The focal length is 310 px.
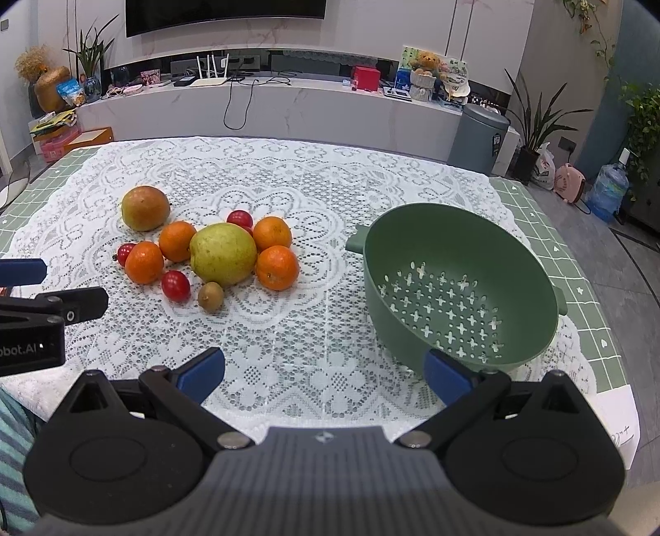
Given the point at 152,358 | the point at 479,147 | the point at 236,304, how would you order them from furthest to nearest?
the point at 479,147 → the point at 236,304 → the point at 152,358

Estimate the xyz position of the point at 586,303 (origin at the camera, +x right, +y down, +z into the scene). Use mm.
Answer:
(401, 40, 347)

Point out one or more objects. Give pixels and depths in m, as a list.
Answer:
- red-green apple (145,208): 0.327 m
- empty green colander (458,289): 0.339 m
- big green pear (223,255): 0.276 m

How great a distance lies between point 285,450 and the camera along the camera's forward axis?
4.9cm

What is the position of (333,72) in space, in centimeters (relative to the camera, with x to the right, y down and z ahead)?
(4.9, -119.3, 151.3)

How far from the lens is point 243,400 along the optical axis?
0.766 ft

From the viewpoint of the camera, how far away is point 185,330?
0.888ft

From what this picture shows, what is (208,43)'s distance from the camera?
1315 mm

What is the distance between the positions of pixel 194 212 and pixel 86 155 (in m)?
0.464

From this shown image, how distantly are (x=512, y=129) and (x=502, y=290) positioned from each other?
161.3 cm

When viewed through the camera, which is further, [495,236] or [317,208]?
[317,208]

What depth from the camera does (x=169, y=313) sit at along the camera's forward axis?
280 millimetres

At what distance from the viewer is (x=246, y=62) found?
1.422m

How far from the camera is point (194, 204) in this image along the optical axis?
40.8 centimetres

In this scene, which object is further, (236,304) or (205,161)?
(205,161)

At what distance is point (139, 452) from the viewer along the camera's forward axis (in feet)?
0.140

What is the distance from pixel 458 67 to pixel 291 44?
94.4 centimetres

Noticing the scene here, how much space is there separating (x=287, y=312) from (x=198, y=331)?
89 millimetres
